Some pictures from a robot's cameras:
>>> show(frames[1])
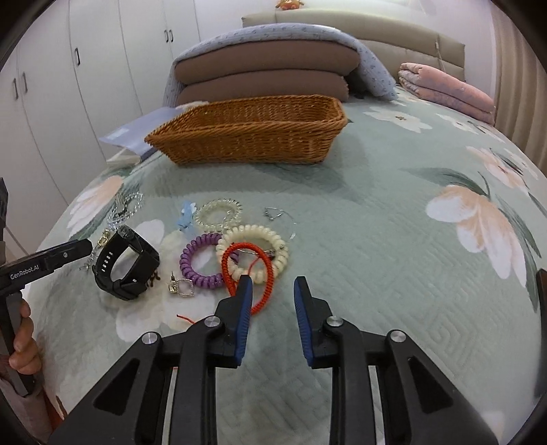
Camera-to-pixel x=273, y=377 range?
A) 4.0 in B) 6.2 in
A) 4.0 in

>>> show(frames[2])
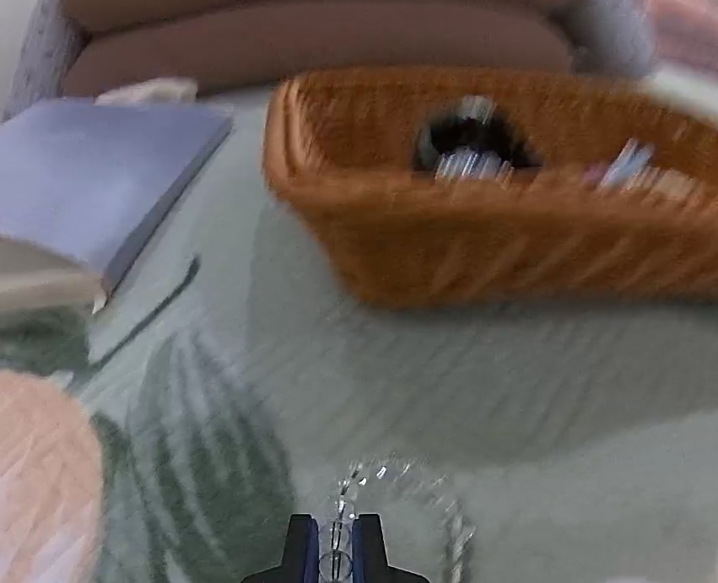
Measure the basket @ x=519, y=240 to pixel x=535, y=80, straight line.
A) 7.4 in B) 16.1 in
A) 7.4 in

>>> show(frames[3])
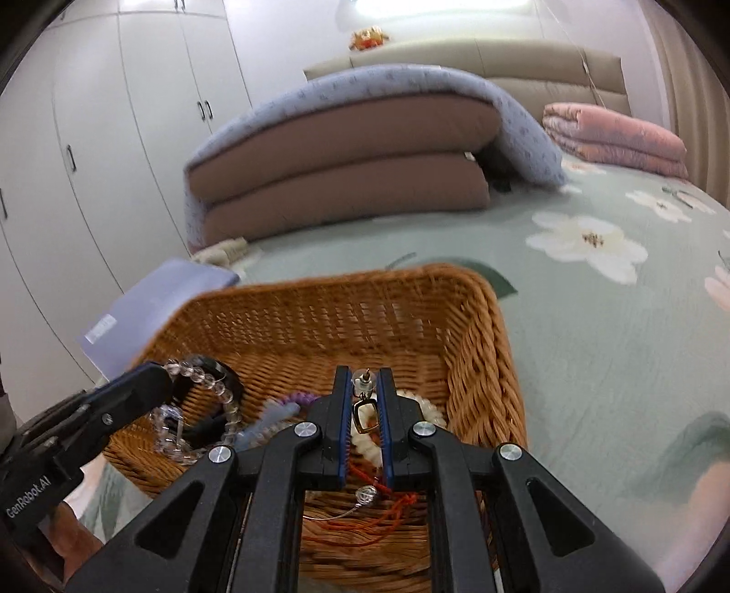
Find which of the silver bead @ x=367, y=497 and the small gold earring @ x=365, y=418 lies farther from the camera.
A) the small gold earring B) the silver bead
A) the small gold earring

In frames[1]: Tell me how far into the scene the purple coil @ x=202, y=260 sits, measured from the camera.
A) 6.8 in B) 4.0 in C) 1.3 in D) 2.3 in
A) 6.8 in

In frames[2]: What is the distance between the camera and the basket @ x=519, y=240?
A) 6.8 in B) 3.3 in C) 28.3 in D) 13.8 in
A) 6.8 in

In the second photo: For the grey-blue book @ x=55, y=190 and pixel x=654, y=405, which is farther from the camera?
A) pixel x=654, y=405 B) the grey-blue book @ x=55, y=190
B) the grey-blue book @ x=55, y=190

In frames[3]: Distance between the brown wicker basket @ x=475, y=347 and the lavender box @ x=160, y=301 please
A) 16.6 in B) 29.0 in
A) 16.6 in

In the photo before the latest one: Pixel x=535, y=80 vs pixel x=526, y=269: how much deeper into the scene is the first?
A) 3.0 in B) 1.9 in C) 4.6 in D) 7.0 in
C) 4.6 in

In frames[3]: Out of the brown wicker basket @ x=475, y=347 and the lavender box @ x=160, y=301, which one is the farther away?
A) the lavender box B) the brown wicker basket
A) the lavender box

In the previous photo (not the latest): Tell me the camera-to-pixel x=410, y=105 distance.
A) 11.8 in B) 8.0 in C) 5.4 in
A) 11.8 in

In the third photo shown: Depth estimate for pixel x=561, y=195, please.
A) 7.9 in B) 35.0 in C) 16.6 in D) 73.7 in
C) 16.6 in

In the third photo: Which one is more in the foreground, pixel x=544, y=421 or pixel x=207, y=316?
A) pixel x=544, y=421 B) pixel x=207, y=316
A) pixel x=544, y=421

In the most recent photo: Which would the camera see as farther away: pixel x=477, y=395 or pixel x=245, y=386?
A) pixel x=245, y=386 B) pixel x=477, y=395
A) pixel x=245, y=386

